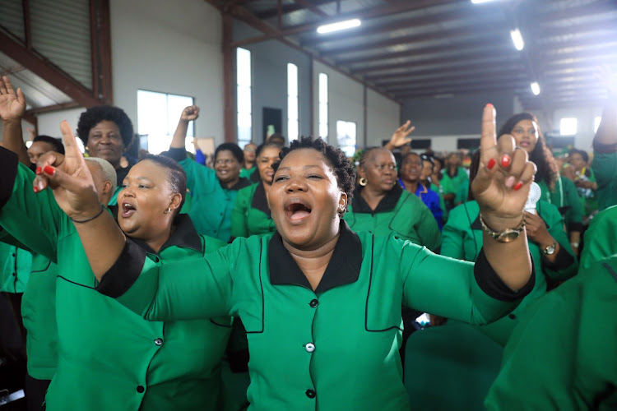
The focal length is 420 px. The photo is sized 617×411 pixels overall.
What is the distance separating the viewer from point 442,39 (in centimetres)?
1377

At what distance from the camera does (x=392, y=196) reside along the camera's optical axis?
2916 mm

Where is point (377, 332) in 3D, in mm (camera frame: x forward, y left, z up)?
(1218, -199, -369)

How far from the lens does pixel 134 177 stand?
166 centimetres

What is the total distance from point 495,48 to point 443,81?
430 centimetres

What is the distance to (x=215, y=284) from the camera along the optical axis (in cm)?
130

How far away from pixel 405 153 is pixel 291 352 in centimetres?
379

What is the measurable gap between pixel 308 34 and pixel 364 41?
196 centimetres

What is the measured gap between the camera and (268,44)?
1350 cm

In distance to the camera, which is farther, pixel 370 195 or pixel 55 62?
pixel 55 62

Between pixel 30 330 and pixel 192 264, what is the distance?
0.93 meters

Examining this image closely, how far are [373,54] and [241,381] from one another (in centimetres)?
1558

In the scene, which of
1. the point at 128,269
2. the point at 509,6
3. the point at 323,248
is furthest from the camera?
the point at 509,6

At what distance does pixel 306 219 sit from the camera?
1.34m

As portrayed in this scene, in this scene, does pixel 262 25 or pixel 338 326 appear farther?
pixel 262 25

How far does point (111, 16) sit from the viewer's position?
9094 millimetres

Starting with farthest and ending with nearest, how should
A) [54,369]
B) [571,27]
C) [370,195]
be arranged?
[571,27], [370,195], [54,369]

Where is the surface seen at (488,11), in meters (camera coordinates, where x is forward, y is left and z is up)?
(11.60, -4.97, 5.36)

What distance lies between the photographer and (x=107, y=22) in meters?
8.95

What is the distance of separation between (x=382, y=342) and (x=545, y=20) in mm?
13521

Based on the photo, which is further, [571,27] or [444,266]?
[571,27]

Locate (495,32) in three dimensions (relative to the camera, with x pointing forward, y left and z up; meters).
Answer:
(12.94, -5.77, 5.34)

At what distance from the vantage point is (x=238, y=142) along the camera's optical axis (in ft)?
40.7
